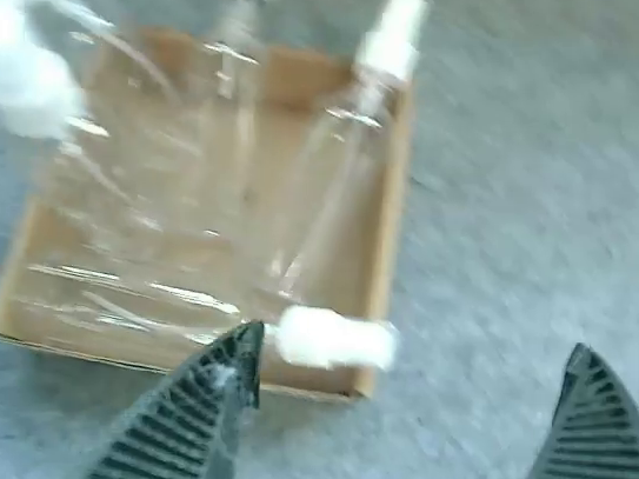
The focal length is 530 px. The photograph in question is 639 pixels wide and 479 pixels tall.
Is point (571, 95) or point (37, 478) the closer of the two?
point (37, 478)

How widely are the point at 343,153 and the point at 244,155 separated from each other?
5.3 centimetres

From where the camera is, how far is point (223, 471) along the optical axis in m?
0.08

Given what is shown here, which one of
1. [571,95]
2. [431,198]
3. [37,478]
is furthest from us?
[571,95]

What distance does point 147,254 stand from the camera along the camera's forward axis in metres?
0.26

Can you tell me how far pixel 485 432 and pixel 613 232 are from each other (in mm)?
124

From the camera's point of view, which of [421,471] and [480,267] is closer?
[421,471]

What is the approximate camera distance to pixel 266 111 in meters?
0.29

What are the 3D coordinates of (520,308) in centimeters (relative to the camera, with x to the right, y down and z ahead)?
(9.7, 3.4, 25.7)

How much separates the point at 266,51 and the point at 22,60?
136mm

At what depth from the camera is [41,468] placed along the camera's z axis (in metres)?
0.23

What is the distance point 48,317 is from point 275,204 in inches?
4.59

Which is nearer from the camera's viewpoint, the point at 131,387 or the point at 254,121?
the point at 131,387

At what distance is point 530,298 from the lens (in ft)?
0.85

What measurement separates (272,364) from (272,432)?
0.03 metres

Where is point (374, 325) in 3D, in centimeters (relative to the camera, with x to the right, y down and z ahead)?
(2.2, 3.4, 20.8)

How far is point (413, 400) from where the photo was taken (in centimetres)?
24.0

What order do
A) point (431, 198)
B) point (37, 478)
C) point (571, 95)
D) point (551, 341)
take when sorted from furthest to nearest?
point (571, 95) → point (431, 198) → point (551, 341) → point (37, 478)

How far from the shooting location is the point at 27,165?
10.91 inches

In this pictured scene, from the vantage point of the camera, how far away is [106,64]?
0.26 metres

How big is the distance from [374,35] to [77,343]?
7.27 inches

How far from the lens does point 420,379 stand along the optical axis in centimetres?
24.4

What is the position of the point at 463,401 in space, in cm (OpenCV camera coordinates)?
(6.5, 7.4, 24.1)
